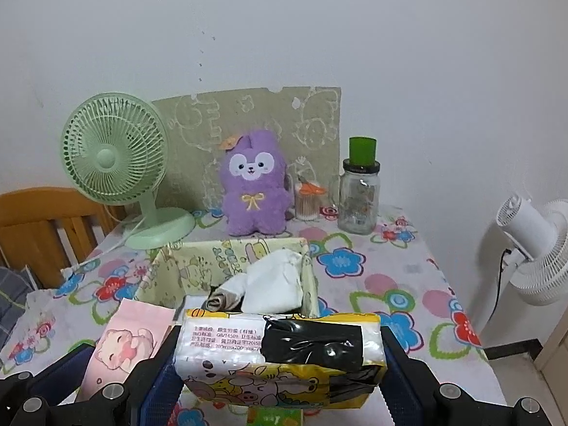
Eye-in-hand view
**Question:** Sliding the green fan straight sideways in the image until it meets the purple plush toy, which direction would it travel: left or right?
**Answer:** right

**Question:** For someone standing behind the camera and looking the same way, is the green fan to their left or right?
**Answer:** left

